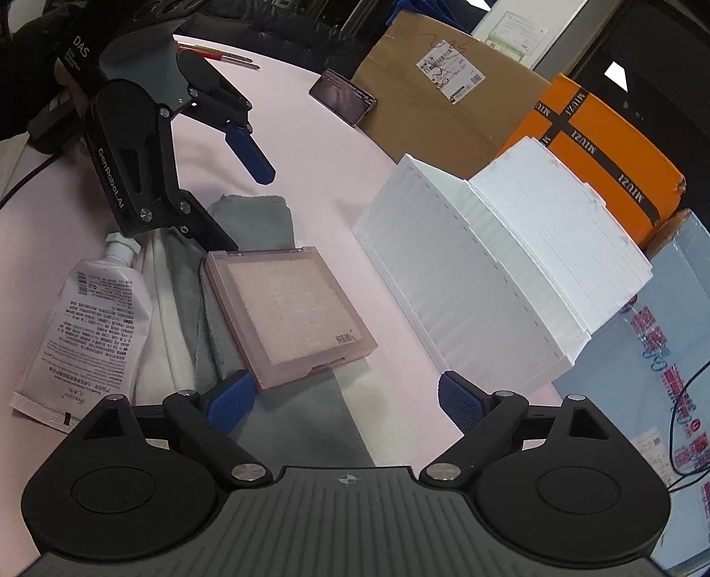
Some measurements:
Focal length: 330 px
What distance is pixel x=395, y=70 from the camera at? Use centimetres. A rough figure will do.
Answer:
About 52 cm
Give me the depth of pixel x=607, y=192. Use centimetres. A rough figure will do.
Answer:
About 26 cm
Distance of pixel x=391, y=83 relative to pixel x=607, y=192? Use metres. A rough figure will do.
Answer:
About 0.45 m
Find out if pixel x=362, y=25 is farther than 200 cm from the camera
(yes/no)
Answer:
Yes
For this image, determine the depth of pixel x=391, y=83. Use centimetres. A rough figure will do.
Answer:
About 54 cm
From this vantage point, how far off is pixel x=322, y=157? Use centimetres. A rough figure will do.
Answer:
About 42 cm
